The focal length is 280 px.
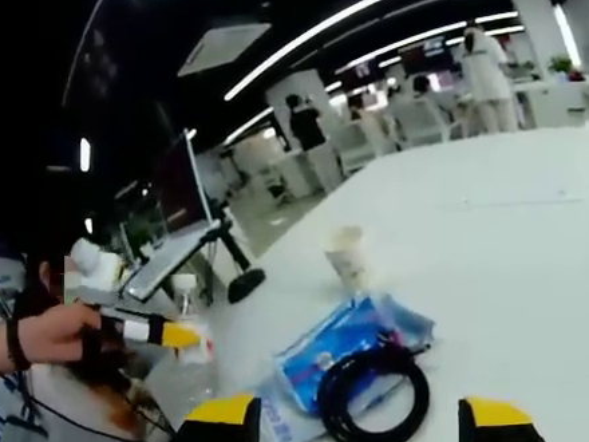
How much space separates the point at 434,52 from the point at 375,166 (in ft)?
8.359

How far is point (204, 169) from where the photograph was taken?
5.037m

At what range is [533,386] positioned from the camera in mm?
139

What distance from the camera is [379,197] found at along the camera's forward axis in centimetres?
72.9

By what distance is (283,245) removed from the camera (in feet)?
2.459

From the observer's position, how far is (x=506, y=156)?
23.39 inches

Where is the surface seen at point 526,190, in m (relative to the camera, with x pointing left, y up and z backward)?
(-0.427, 0.077, -0.401)

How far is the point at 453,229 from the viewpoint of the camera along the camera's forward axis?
42.0cm

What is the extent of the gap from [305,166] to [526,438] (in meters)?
4.132

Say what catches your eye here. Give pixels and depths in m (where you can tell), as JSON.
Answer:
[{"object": "bottle", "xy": [188, 320], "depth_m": 0.335}, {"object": "cable", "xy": [372, 397]}, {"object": "cup", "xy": [348, 257], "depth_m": 0.369}, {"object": "packet", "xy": [339, 340], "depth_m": 0.284}]

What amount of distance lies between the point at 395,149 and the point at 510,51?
3389 mm

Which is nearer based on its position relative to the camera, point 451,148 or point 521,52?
point 451,148

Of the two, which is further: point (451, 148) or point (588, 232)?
point (451, 148)

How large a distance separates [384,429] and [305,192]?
4114 millimetres

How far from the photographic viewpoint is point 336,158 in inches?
136.05

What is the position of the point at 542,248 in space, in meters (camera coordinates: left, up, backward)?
(-0.320, -0.023, -0.265)

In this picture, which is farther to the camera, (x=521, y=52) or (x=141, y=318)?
(x=521, y=52)

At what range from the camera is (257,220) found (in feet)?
15.152
